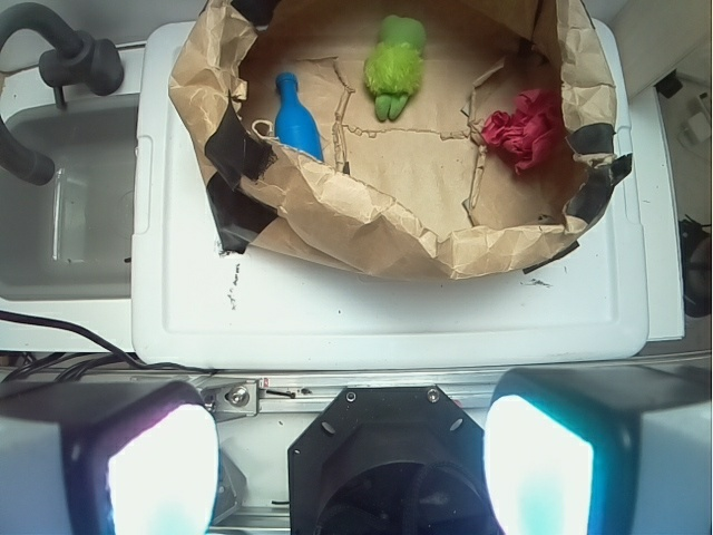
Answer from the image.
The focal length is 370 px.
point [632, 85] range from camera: 289 millimetres.
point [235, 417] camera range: 289 millimetres.
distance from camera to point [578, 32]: 196 millimetres.
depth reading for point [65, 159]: 324 millimetres.
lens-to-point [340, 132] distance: 300 millimetres.
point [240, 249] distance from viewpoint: 297 millimetres.
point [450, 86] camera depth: 298 millimetres.
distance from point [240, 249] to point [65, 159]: 197 millimetres.
